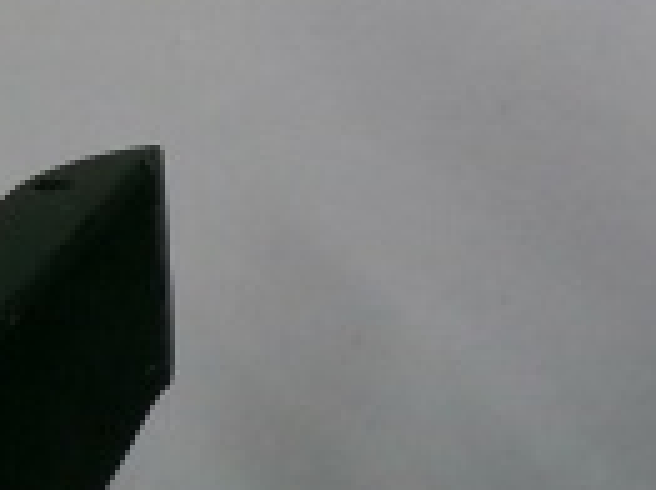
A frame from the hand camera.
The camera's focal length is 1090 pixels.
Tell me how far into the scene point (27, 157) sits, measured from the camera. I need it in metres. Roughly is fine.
Around 0.16 metres.
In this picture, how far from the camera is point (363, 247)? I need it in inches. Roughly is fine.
Around 6 inches.
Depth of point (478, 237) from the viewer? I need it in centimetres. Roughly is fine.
Around 14 centimetres.
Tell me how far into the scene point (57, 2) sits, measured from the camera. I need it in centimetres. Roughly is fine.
Around 18 centimetres.
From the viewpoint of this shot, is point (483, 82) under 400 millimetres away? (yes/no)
Yes.
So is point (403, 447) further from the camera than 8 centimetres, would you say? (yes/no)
Yes.
